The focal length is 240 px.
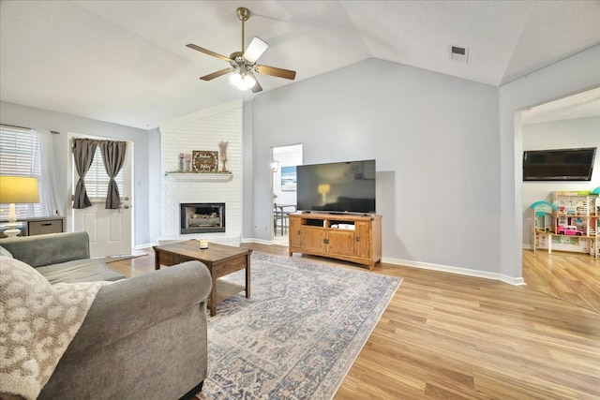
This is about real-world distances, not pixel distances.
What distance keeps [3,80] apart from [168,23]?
2.29 m

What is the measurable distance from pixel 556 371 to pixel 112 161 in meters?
6.07

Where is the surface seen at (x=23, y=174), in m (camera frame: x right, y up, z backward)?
(-4.10, 0.38, -3.61)

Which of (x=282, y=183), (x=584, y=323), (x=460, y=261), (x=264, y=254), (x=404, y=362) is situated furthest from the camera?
(x=282, y=183)

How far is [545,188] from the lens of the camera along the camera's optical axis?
4.61 m

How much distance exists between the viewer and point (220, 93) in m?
4.65

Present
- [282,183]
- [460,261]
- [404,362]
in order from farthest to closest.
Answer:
[282,183]
[460,261]
[404,362]

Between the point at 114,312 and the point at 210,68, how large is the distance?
3.87m

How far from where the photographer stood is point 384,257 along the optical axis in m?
3.85

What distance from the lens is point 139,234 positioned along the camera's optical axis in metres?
5.02

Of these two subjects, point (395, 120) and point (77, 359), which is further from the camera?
point (395, 120)

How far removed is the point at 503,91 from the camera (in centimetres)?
296

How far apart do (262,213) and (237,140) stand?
163 centimetres

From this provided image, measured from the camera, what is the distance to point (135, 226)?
196 inches

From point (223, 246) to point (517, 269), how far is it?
346 cm

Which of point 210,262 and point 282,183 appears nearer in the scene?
point 210,262

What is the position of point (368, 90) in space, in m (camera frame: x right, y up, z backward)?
(1.11, 1.77, -3.93)

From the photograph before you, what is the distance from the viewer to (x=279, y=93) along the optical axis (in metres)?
4.93

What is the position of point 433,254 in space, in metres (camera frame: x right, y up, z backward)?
(1.91, -0.78, -3.47)

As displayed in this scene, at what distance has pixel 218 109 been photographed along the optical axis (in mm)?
5086

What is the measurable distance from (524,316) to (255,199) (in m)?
4.48

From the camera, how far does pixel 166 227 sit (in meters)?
4.96

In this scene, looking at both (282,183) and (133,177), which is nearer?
(133,177)
